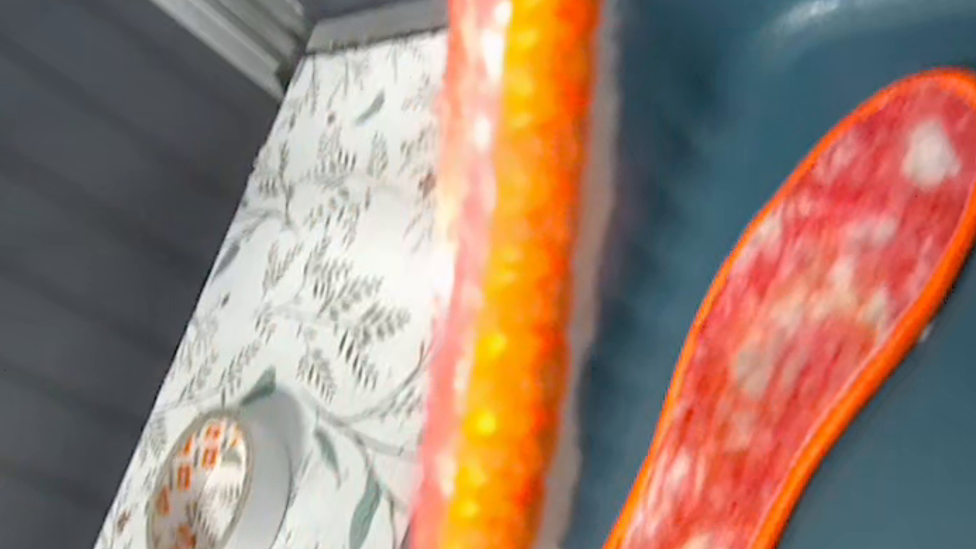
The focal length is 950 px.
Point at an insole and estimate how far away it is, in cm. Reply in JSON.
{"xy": [842, 266], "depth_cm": 29.6}
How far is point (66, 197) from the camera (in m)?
0.63
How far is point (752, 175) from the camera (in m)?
0.34
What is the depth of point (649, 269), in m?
0.35
